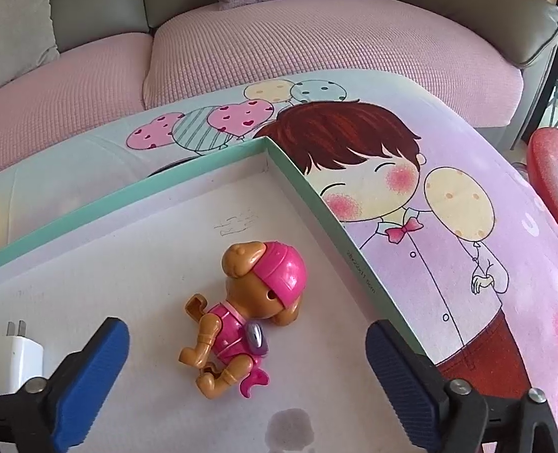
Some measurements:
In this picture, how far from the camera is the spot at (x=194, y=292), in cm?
17.1 cm.
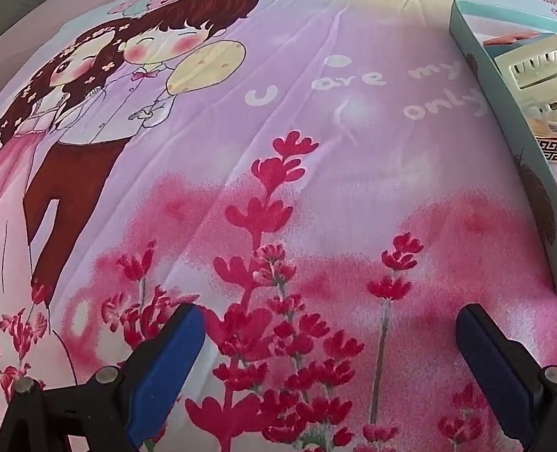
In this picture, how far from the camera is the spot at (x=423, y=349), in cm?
10.4 cm.
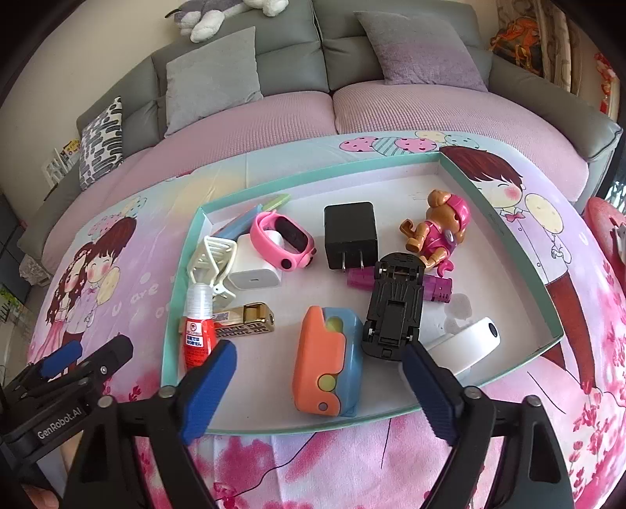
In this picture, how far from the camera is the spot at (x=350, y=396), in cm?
12.5 cm.
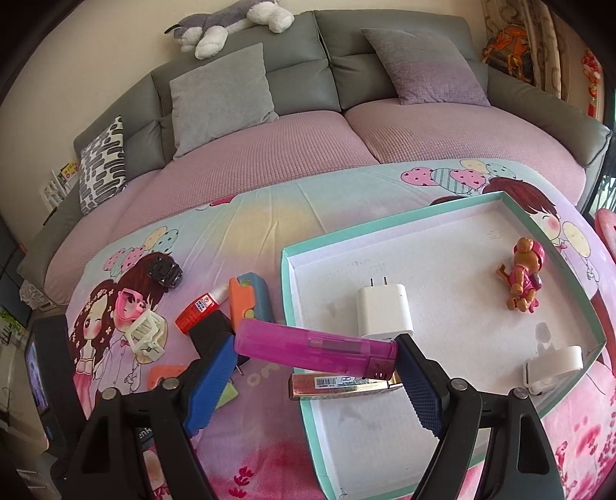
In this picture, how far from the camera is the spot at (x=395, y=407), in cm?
14.7 cm.
